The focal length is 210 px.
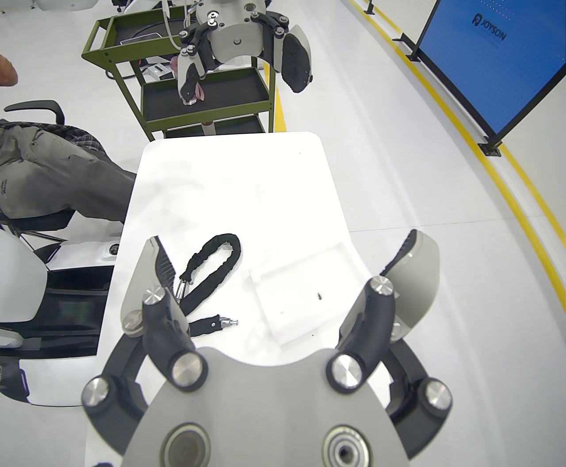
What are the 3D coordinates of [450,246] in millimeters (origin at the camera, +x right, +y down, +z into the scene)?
(1104, 129, 1237)

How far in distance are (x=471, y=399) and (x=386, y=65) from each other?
2.925 metres

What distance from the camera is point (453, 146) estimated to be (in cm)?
166.8

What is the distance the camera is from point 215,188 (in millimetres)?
620

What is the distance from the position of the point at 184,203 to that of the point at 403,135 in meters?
1.861

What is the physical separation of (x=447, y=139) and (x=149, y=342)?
239.3 cm

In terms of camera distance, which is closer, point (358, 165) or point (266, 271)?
point (266, 271)

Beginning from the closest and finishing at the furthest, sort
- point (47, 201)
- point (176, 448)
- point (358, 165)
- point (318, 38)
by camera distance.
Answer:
1. point (176, 448)
2. point (47, 201)
3. point (358, 165)
4. point (318, 38)

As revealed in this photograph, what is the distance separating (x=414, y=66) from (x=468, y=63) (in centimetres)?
64.6

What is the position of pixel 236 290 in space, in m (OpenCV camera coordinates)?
(-0.085, 0.148, 0.488)

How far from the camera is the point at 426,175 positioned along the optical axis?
1.500 m

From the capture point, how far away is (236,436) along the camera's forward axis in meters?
0.046

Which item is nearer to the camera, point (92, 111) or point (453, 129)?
point (92, 111)

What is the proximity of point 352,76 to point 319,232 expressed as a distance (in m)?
2.213

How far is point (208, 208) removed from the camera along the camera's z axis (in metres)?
0.588

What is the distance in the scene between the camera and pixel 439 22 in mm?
1875

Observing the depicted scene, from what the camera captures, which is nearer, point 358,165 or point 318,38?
point 358,165

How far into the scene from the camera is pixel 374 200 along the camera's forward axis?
1.374m

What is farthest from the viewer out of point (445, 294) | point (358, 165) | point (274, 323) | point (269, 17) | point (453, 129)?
point (453, 129)

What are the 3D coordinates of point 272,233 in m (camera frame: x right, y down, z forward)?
(-0.002, 0.020, 0.557)

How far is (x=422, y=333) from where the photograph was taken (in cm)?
101.5

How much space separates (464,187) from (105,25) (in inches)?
91.59

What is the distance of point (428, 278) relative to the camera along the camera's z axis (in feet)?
0.246
